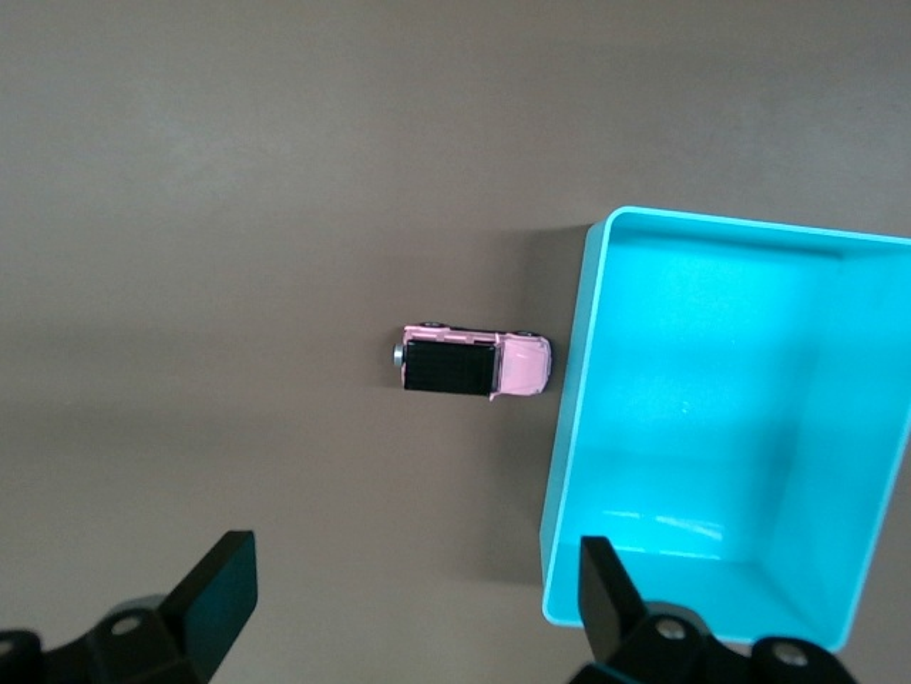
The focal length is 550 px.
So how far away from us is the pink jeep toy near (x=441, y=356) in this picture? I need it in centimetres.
44.7

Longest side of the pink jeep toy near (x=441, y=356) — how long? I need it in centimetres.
13.0

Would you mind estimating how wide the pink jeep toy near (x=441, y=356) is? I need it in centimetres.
5.3

